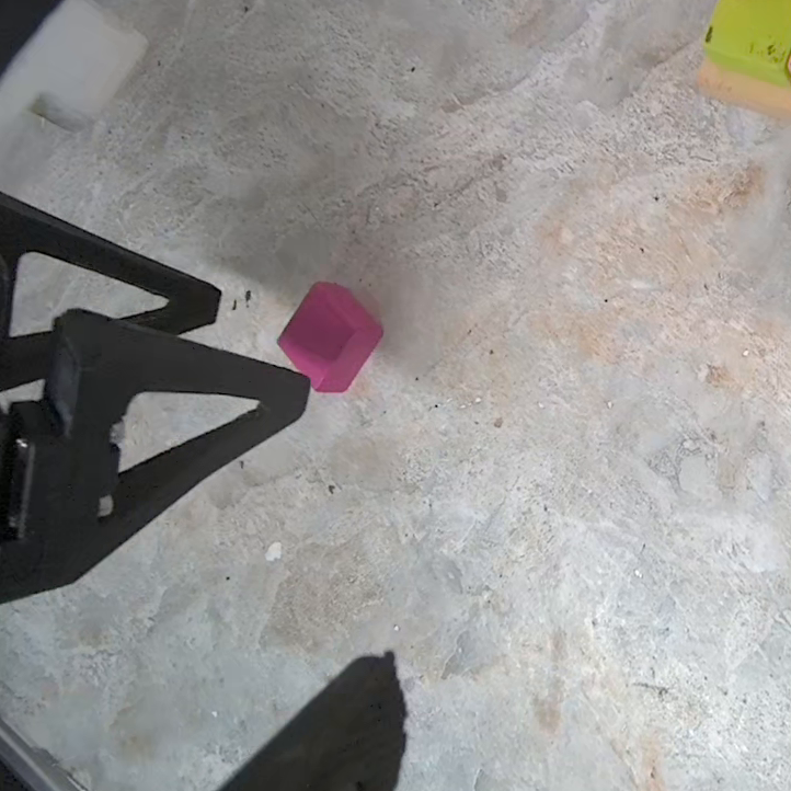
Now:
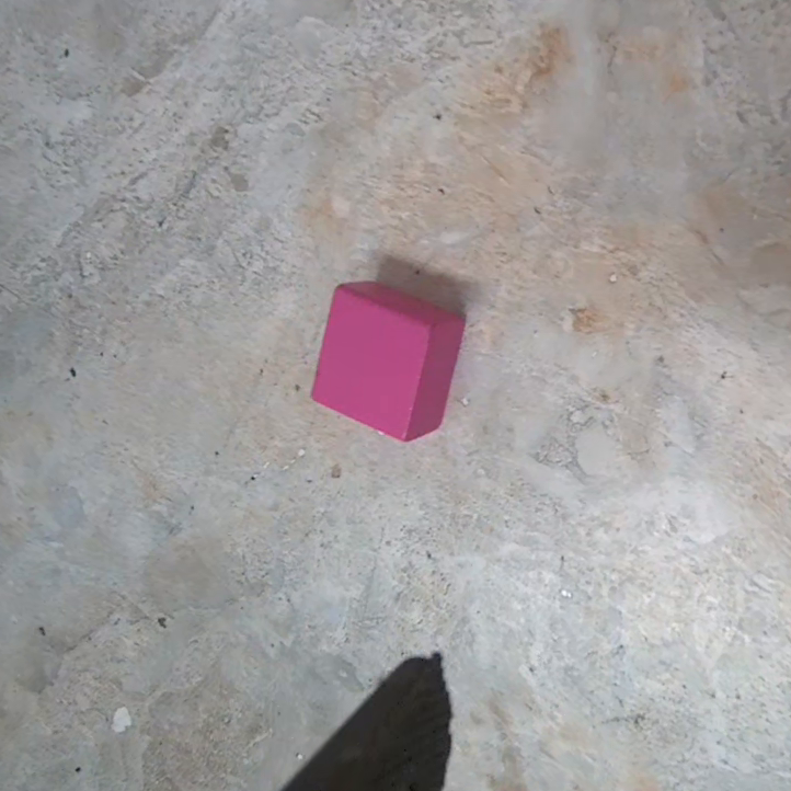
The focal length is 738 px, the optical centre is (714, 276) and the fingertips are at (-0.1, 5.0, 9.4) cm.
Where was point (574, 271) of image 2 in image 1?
[719, 338]
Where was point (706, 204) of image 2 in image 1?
out of view
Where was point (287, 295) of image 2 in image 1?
[507, 284]
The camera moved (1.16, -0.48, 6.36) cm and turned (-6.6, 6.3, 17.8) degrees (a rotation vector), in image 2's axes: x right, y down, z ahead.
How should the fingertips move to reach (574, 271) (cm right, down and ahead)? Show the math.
Match in image 1: (719, 338)
Lens distortion: small
With the camera's turn undone = (719, 338) rotated by (6.6, -6.3, -17.8) degrees = (645, 262)
Shift in x = 645 - 574 = 71 px
Pixels from centre = 645 - 714 = -69 px
Depth = (focal length · move right - pixels from centre · move ahead) / shift = (738 · 1.16 - (-69) · 6.36) / 71 = (856.08 - (-438.84)) / 71 = 1294.92 / 71 = 18.2 cm
Right of the camera = (x - centre x) · depth / focal length = (574 - 714) · 18.2 / 738 = -3.5 cm
Down from the camera = (y - centre y) · depth / focal length = (271 - 276) · 18.2 / 738 = -0.1 cm
Offset = (right, down, depth) - fingertips = (-3.5, -0.1, 18.2) - (-0.1, 5.0, 9.4) = (-3.4, -5.1, 8.8) cm
If I closed now, would that point be between the fingertips? no
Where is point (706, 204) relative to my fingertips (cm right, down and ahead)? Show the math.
Match in image 1: out of view, so can't triangulate
Depth ≈ 17.8 cm
Right of the camera = (x - centre x) · depth / focal length = (706 - 714) · 17.8 / 738 = -0.2 cm
Down from the camera = (y - centre y) · depth / focal length = (204 - 276) · 17.8 / 738 = -1.7 cm
Offset = (right, down, depth) - fingertips = (-0.2, -1.7, 17.8) - (-0.1, 5.0, 9.4) = (-0.1, -6.7, 8.4) cm
If I closed now, would that point be between the fingertips? no
